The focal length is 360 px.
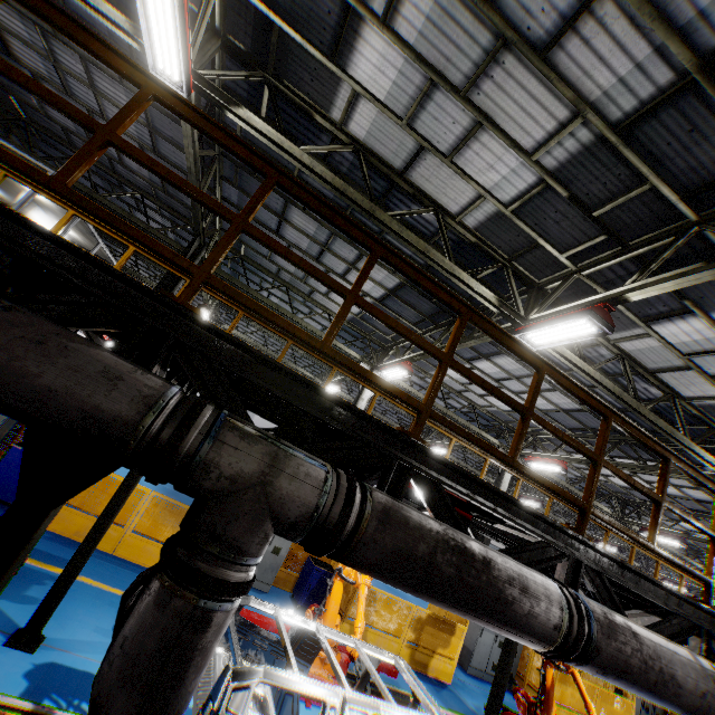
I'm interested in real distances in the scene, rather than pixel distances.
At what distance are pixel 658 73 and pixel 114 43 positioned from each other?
9.43 m

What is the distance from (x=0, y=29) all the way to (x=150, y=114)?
3841 mm

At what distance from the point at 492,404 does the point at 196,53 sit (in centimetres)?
1432

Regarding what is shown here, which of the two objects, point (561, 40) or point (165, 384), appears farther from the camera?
point (561, 40)

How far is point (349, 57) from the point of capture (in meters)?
5.46

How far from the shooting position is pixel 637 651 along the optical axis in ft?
8.82

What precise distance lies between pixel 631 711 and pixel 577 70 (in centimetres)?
1948

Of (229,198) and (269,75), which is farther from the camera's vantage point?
(229,198)

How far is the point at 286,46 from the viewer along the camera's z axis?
18.8 feet

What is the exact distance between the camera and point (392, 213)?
22.0 ft

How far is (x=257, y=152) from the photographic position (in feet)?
8.96

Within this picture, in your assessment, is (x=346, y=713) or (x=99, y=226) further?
(x=99, y=226)

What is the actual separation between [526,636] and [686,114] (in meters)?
5.88

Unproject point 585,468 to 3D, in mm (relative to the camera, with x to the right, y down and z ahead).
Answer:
(10894, 5301, 17047)

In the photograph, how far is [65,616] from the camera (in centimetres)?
559

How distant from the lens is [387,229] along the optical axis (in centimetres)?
670

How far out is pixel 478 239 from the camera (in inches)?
291

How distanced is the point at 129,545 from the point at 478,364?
11.2 meters

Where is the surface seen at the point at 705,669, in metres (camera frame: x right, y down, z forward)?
(2.92, 2.62, 3.00)

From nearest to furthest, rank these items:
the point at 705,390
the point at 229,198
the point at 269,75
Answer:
the point at 269,75, the point at 705,390, the point at 229,198

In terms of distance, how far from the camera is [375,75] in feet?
18.1

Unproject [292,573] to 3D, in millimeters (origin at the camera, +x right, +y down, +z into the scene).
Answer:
(-2055, 6798, 11242)

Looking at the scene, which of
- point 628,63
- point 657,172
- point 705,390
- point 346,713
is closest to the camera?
point 346,713
